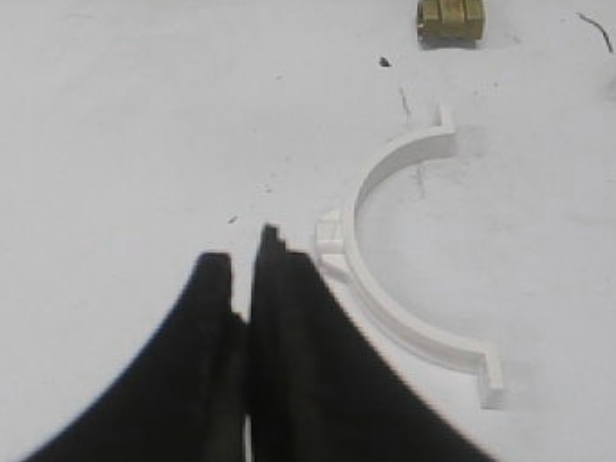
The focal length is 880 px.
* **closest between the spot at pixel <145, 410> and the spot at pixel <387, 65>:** spot at pixel <145, 410>
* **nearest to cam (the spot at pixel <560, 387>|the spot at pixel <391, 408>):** spot at pixel <391, 408>
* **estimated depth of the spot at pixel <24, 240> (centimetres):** 41.9
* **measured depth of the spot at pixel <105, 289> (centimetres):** 40.7
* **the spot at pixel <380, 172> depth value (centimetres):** 44.2
